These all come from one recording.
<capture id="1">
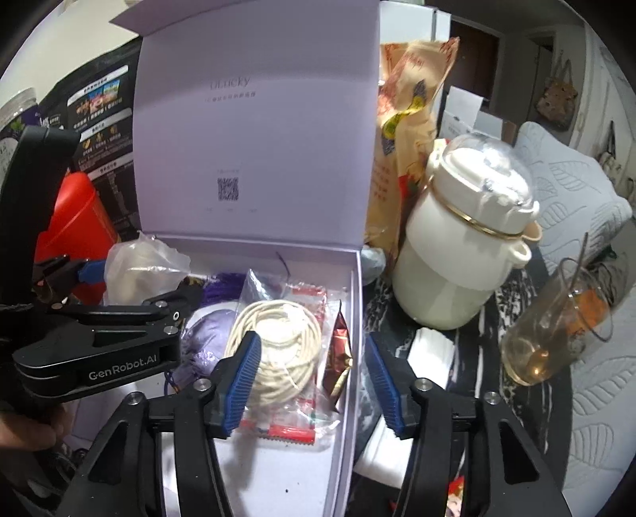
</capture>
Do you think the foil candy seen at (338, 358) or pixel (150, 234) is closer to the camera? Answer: the foil candy seen at (338, 358)
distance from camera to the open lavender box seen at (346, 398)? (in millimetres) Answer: around 145 millimeters
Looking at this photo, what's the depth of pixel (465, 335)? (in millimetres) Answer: around 205 millimeters
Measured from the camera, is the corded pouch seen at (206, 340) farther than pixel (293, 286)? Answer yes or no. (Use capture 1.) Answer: no
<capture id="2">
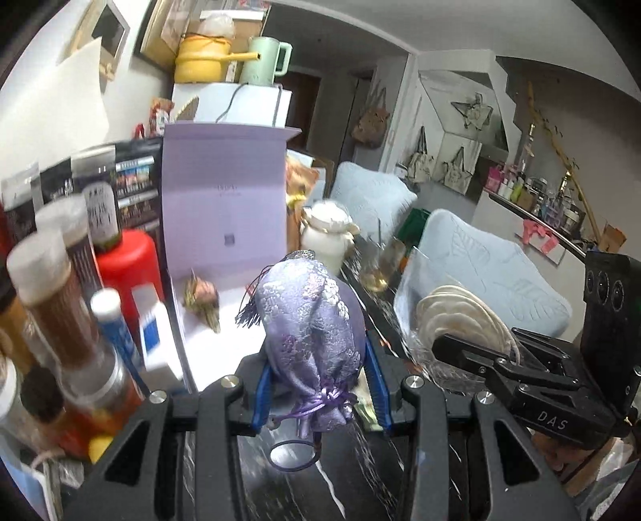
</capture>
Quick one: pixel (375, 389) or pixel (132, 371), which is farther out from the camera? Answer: pixel (132, 371)
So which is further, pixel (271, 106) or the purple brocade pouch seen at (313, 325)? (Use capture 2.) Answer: pixel (271, 106)
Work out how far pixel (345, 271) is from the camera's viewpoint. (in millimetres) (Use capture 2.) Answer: around 584 millimeters
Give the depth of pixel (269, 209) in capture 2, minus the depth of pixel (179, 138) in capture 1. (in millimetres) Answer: 263 millimeters
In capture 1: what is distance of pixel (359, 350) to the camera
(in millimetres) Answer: around 143 millimeters
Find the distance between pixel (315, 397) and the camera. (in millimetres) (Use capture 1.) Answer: around 163 millimeters
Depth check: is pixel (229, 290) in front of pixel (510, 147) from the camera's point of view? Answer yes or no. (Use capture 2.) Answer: yes
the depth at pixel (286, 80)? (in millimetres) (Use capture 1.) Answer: around 137 millimeters
